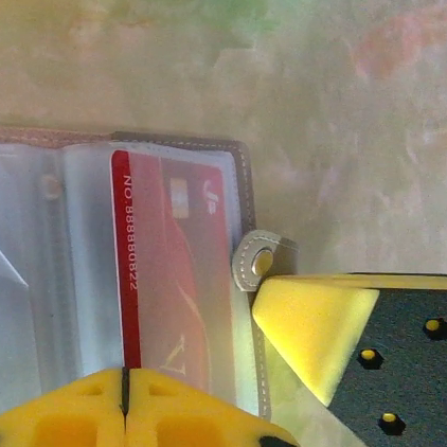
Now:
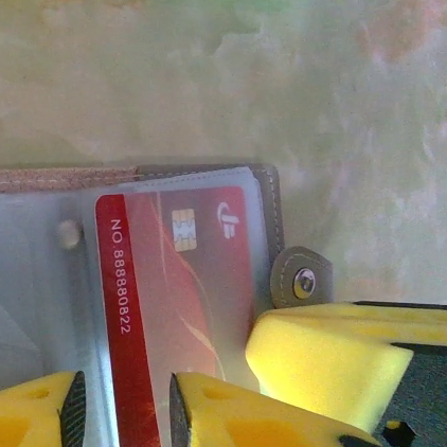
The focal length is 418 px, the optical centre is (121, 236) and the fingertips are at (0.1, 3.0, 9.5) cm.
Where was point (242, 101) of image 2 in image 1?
[237, 105]
